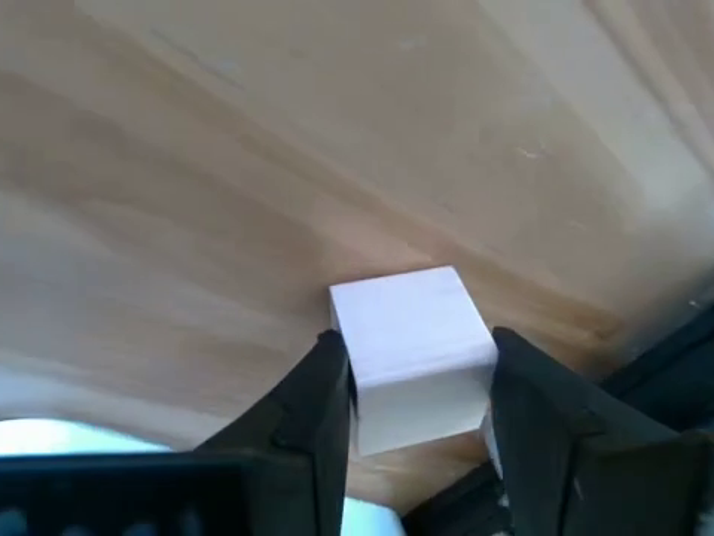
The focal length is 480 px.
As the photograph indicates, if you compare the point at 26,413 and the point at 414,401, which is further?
the point at 26,413

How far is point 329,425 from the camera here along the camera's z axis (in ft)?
0.254

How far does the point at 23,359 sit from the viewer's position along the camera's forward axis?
11.7 centimetres

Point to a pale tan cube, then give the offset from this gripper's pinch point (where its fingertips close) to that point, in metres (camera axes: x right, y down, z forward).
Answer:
(408, 369), offset (-0.003, 0.002, -0.013)

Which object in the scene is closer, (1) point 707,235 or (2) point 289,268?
(2) point 289,268

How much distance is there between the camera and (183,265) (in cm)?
10.9

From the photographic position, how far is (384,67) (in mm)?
89

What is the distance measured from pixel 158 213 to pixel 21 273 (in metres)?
0.032

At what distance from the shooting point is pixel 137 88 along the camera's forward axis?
82mm

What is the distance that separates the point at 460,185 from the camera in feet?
0.365

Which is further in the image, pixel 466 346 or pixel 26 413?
pixel 26 413

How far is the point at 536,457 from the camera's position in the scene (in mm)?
73

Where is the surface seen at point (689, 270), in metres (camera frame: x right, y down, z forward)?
(0.112, 0.001, 0.157)

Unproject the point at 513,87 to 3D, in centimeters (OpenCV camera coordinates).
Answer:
(3.2, -3.7, 9.7)

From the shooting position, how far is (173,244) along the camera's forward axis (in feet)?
0.345

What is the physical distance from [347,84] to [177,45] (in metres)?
0.030

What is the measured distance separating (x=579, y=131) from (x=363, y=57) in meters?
0.055

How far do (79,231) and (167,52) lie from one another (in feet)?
0.136
